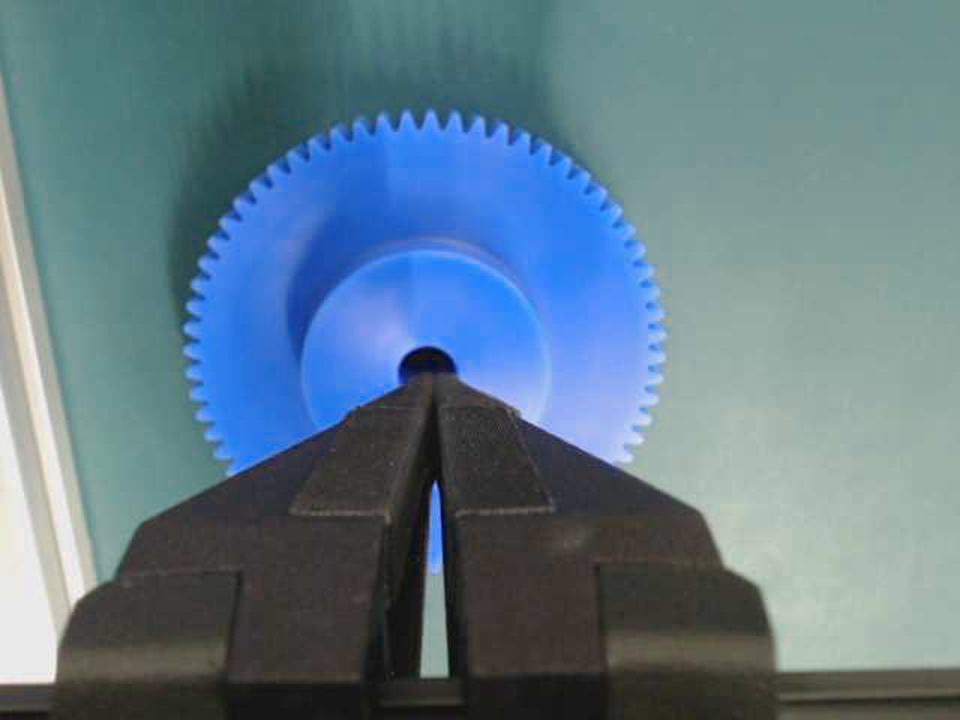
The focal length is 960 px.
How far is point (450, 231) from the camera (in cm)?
19.4
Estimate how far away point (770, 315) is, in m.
0.22
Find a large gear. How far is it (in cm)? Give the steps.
Pixel: (387, 240)
Opposite edges: (194, 296), (652, 282)
Size in pixels = √((652 − 194)² + (296 − 282)²) = 458 px
Actual size ≈ 9.8 cm
Depth = focal length × actual size / size in pixels = 960 × 9.8 / 458 = 20.5 cm
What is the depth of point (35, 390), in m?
0.21
